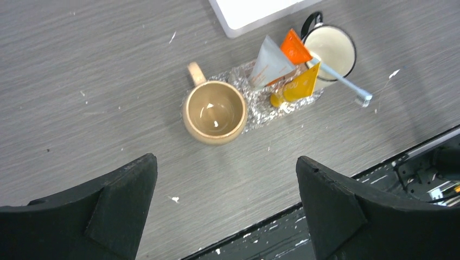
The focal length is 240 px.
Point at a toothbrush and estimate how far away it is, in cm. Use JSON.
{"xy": [353, 88], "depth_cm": 32.2}
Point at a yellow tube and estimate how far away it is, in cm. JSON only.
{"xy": [298, 85], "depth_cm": 32.6}
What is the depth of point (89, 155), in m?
0.40
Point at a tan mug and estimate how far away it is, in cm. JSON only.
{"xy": [214, 112], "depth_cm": 42.1}
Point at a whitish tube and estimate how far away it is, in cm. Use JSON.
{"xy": [268, 62], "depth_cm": 29.6}
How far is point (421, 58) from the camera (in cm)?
48.8
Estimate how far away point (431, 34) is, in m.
0.49
